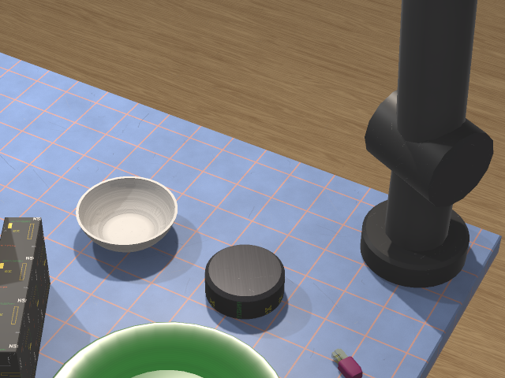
Camera distance of the bowl near (126, 213), in meters? Return JSON.

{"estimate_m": 1.37}

Camera distance of the plug near (346, 365), in meters? Return JSON.

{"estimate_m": 1.20}

Camera distance of the spot at pixel (131, 255), in meters? Return JSON.

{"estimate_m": 1.33}

Camera distance of the spot at pixel (379, 154), in meters? Return JSON.

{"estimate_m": 1.24}

Camera distance of the can near (245, 281), in meters? Return JSON.

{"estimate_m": 1.25}

Camera distance of the spot at pixel (138, 9), in meters? Return JSON.

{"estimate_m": 3.32}

